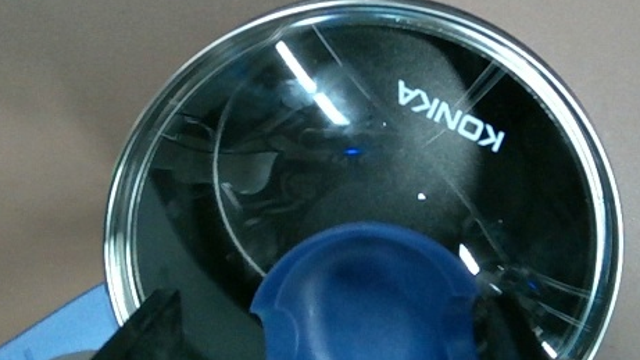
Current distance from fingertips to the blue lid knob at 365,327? 1.8cm.
